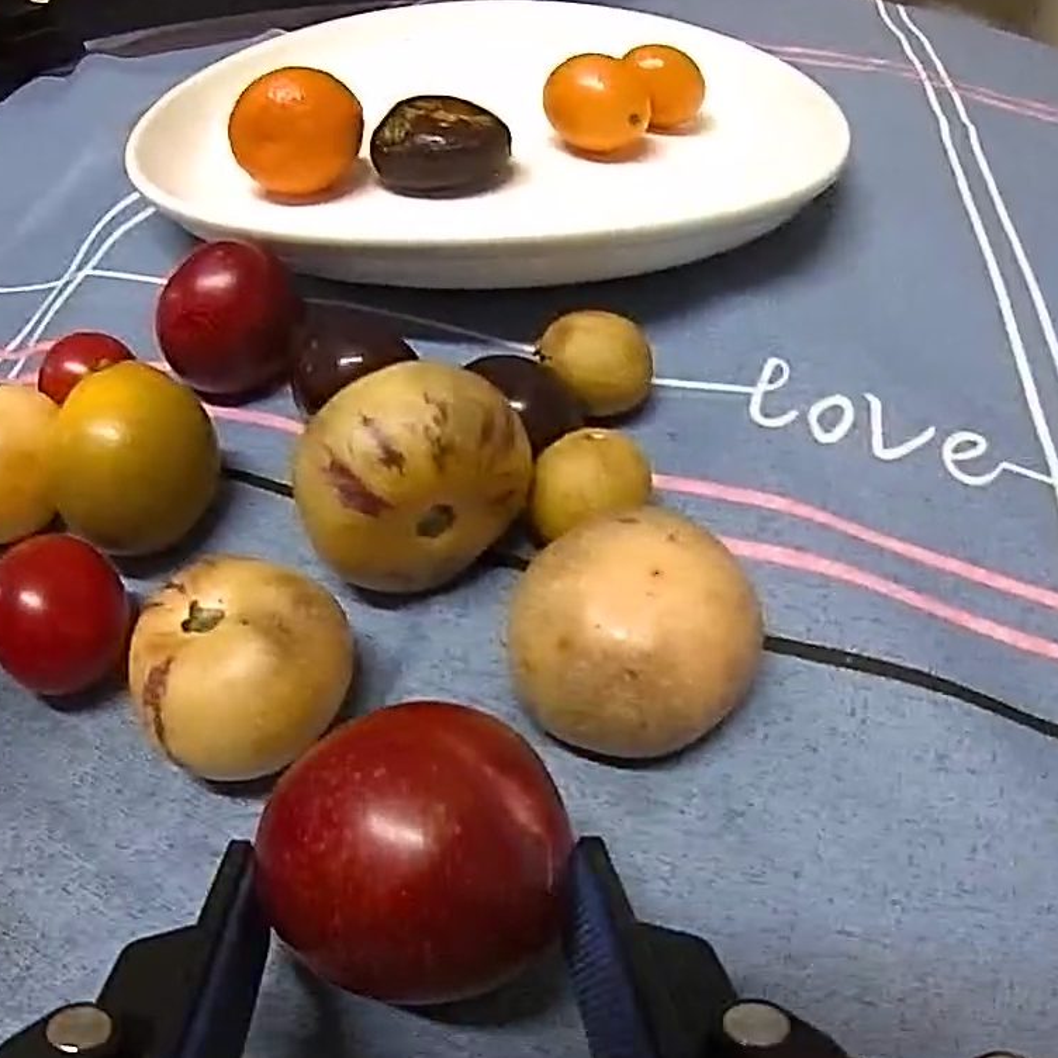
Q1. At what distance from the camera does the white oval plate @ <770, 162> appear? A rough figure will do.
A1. Around 25 centimetres.

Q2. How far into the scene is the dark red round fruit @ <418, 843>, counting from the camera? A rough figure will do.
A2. Maybe 10 centimetres.

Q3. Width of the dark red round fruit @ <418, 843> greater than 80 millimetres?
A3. no

